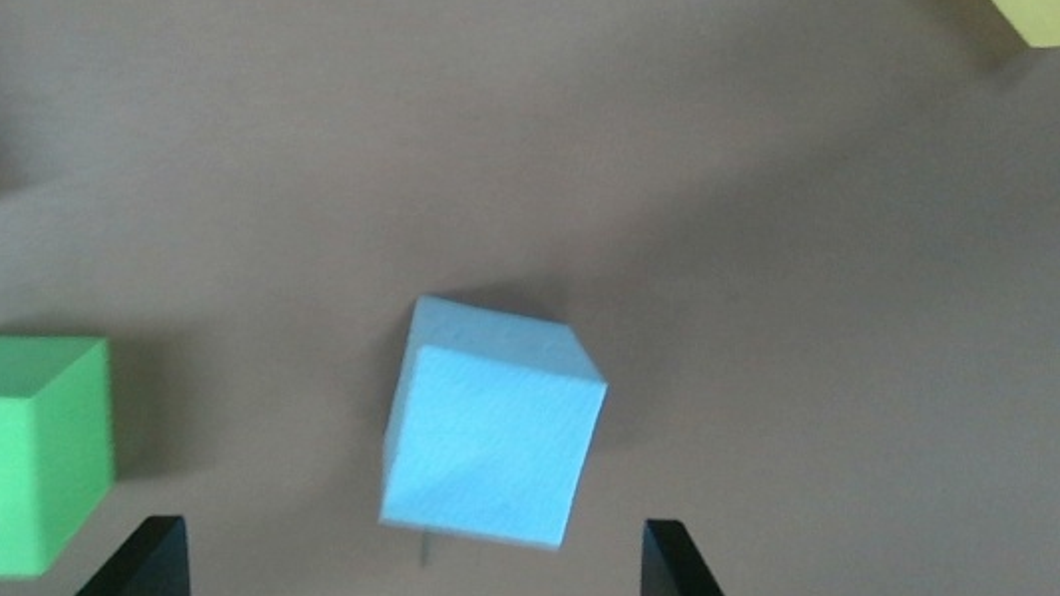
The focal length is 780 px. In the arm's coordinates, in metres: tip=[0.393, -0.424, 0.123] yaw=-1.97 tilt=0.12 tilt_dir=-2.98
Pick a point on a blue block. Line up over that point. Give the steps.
Blue block: at (499, 401)
Going straight down, the gripper lands at: (412, 431)
Error right in the image ≈ 0.026 m
Error up in the image ≈ 0.009 m
Image right, in the arm's axes = (cos(yaw), sin(yaw)) = (cos(-1.97), sin(-1.97)) = (-0.389, -0.921)
Image up, in the arm's axes = (-sin(yaw), cos(yaw)) = (0.921, -0.389)
Move = error right × image right + error up × image up = 0.026 × (-0.389, -0.921) + 0.009 × (0.921, -0.389) = (-0.002, -0.027) m
New position = tip + move = (0.393, -0.424) + (-0.002, -0.027) = (0.391, -0.451) m
Distance to move = √((-0.002)² + (-0.027)²) = 0.027 m
Lined up already (within 0.02 m)? 0.027 ≥ 0.02, so no
